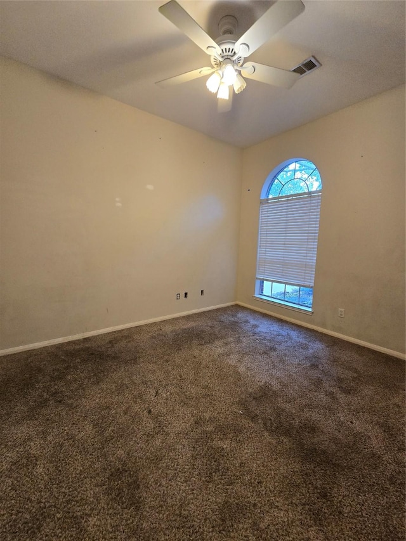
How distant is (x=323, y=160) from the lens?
9.48 feet

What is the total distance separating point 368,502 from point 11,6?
379 centimetres

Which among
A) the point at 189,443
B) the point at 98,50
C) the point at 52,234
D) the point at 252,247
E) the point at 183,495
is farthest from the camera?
the point at 252,247

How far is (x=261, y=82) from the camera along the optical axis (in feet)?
7.39

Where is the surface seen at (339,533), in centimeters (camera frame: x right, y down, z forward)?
(58, 112, 92)

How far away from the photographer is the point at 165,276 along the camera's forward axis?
11.0 ft

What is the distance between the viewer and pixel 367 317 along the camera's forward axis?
260 cm

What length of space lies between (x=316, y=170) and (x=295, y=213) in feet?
2.05

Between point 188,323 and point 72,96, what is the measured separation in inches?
123

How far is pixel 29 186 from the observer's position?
2.26 metres

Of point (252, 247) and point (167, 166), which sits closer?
point (167, 166)

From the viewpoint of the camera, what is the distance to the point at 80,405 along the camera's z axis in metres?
1.61

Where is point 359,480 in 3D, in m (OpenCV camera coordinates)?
(0.82, 1.10, 1.13)

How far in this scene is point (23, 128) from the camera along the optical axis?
2188 millimetres

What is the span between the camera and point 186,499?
103cm

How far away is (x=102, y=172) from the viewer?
105 inches

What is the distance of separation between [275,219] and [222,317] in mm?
1839

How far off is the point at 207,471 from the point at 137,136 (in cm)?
346

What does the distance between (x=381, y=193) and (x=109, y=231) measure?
328 centimetres

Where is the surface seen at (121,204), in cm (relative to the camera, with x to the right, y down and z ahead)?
(-108, -87, 284)

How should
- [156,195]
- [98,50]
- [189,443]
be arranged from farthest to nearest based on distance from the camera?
[156,195], [98,50], [189,443]

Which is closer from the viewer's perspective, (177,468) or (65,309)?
(177,468)

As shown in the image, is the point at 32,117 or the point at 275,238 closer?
the point at 32,117
